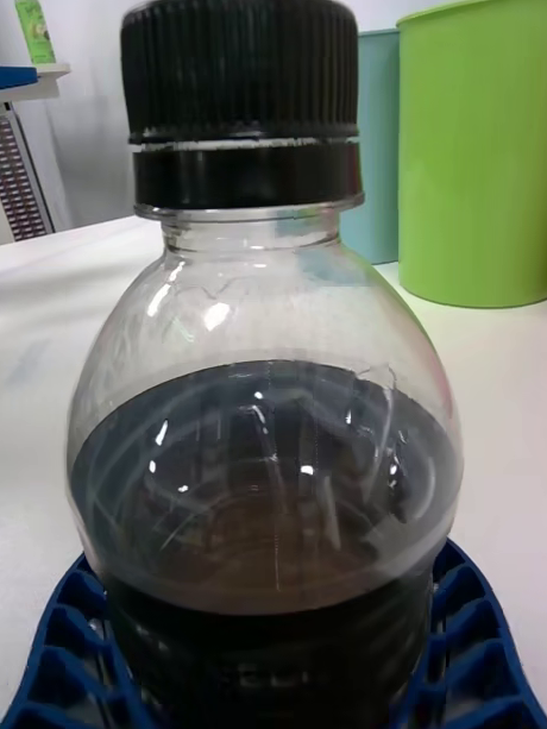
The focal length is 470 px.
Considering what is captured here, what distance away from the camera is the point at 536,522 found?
0.683ft

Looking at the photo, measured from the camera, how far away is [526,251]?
14.73 inches

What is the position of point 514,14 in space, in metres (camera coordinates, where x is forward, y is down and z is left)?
(0.297, -0.224, -0.154)

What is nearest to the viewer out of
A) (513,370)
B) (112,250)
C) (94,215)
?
(513,370)

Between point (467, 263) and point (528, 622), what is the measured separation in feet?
0.952

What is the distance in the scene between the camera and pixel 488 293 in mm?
393

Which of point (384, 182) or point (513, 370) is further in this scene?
point (384, 182)

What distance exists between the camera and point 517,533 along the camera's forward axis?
0.204 m

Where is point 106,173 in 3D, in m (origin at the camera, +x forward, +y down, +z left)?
(1.718, -0.710, 0.620)

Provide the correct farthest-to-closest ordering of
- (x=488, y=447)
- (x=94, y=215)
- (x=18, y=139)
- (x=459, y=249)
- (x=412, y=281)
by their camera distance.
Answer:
(x=18, y=139)
(x=94, y=215)
(x=412, y=281)
(x=459, y=249)
(x=488, y=447)

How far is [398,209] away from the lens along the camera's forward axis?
17.29 inches

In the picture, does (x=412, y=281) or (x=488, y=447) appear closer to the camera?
(x=488, y=447)

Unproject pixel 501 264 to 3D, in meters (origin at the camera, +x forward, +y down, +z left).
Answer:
(0.380, -0.081, -0.186)

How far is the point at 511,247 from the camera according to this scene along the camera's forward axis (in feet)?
1.222

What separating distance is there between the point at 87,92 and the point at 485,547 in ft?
6.021

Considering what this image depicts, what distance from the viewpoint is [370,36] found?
1.353 ft

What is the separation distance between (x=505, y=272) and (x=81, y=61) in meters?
1.665

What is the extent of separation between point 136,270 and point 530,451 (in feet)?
1.648

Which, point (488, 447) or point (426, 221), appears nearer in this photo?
point (488, 447)

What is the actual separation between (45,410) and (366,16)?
23.37 inches

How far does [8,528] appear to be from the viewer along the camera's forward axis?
235 millimetres

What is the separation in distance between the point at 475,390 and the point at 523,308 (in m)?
0.141

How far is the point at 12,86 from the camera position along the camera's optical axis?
0.429 m
